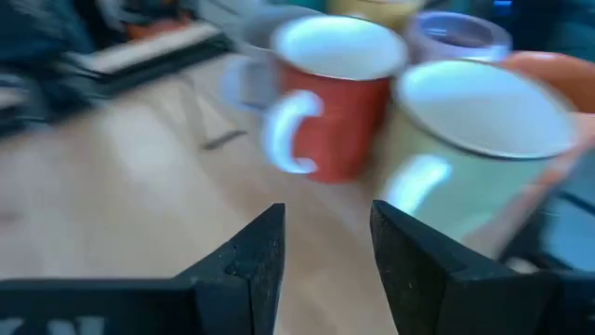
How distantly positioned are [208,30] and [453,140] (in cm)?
80.7

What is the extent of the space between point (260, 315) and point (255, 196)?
0.39 metres

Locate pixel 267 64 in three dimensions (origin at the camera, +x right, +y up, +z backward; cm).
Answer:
(-2.8, 9.5, -27.9)

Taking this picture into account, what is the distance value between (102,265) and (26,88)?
411 mm

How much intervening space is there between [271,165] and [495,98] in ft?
1.14

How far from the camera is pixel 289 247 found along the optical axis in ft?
1.29

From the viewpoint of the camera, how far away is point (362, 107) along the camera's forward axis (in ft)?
0.69

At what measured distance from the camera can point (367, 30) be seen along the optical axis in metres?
0.23

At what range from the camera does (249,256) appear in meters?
0.07

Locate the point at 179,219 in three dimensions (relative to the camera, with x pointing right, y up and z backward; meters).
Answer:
(-0.165, -0.073, -0.424)

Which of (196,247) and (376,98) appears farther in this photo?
(196,247)

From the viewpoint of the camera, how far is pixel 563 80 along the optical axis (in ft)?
0.78

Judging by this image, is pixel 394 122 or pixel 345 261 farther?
pixel 345 261

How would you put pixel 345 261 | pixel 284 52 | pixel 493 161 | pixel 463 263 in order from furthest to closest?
pixel 345 261, pixel 284 52, pixel 493 161, pixel 463 263

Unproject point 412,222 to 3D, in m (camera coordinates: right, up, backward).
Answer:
(0.032, -0.016, -0.084)

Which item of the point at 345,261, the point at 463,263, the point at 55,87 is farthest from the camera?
the point at 55,87

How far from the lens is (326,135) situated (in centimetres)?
22.7

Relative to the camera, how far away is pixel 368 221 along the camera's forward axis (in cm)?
42.2

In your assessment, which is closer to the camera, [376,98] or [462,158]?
[462,158]

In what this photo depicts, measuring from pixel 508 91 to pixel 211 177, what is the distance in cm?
39.6

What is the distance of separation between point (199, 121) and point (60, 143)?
0.24 m

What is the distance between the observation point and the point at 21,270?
37.4 centimetres

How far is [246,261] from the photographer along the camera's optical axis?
6.5 centimetres
